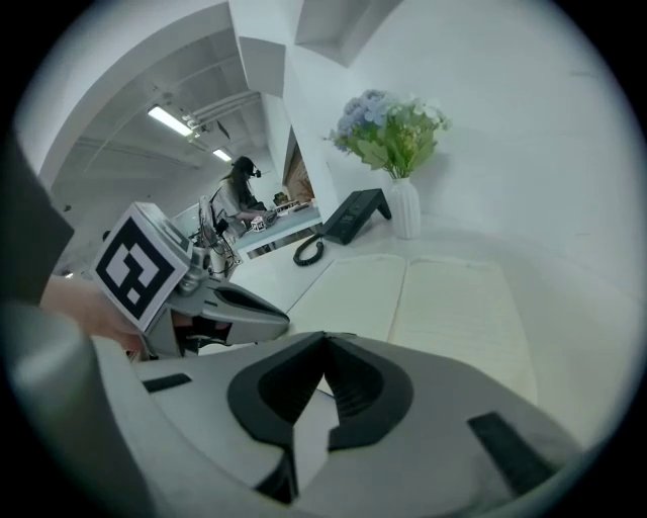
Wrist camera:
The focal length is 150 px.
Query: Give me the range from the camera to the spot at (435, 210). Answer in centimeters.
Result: 36.3
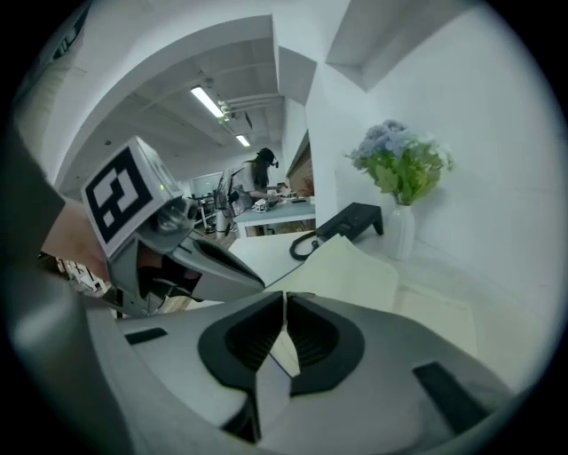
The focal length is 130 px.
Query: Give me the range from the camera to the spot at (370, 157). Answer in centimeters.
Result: 21.2
